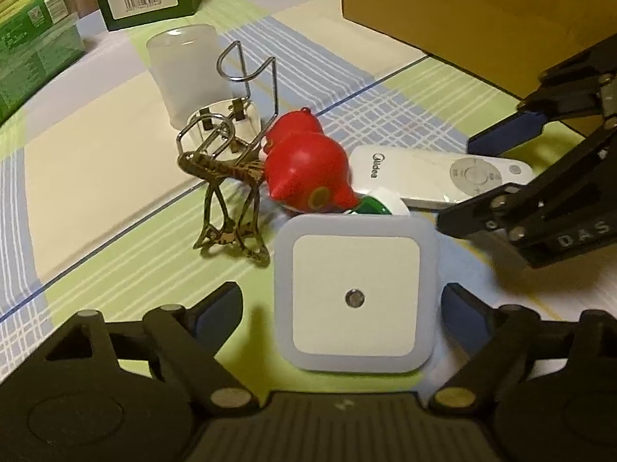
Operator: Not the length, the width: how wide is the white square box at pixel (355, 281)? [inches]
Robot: 2.5 in.
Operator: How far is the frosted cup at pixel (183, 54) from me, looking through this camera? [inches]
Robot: 8.9 in.
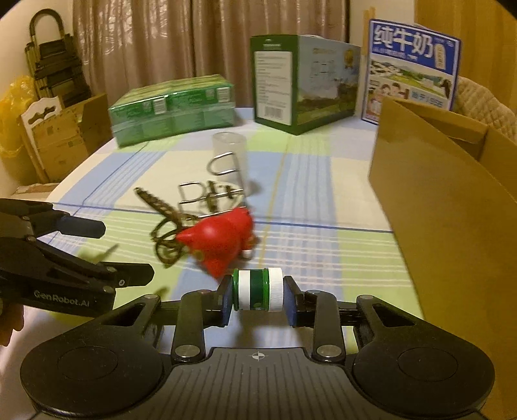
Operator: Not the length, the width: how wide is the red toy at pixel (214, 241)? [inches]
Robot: 1.7 in.
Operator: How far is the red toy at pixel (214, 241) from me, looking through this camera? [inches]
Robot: 7.7 in.
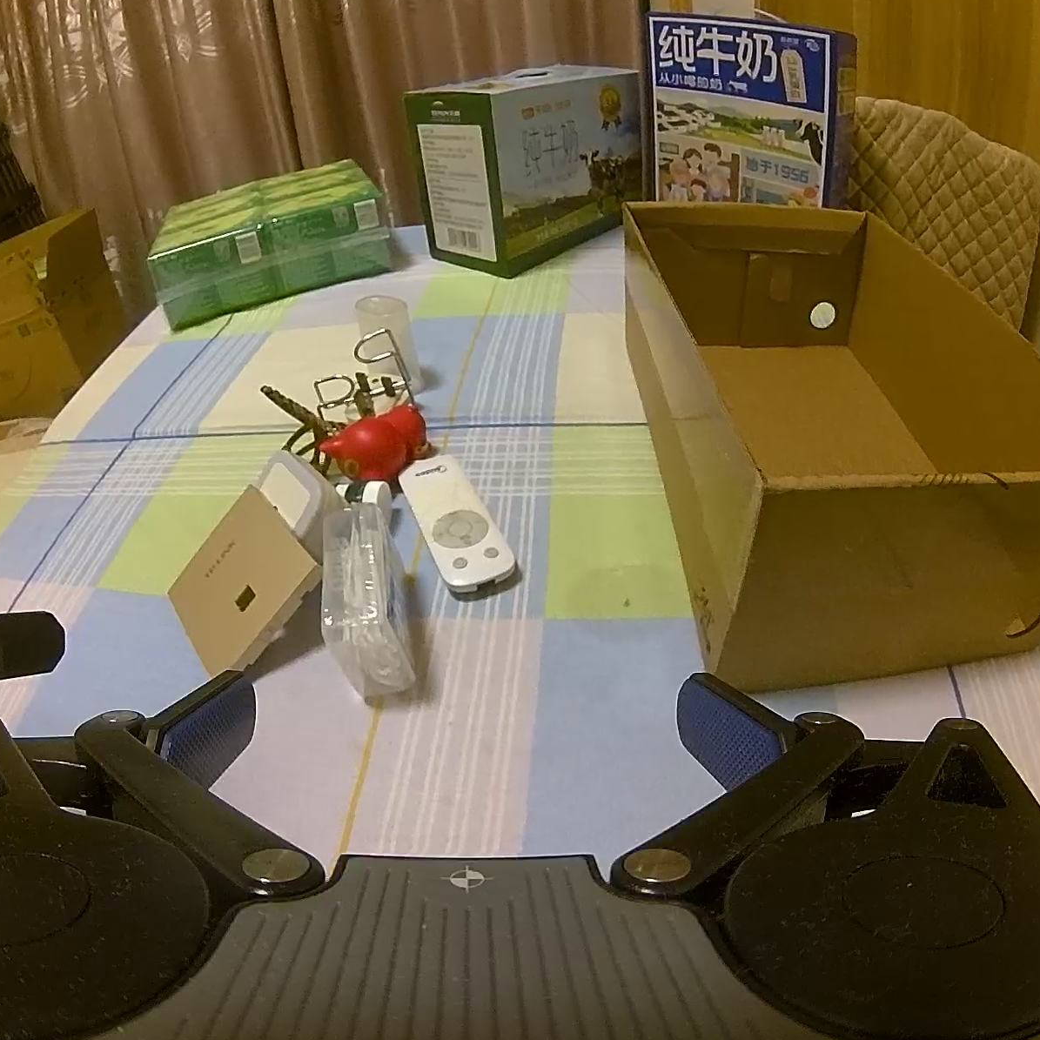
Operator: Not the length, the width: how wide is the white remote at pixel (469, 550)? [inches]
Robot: 1.6 in.
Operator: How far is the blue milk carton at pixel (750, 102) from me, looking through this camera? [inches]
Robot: 21.4 in.
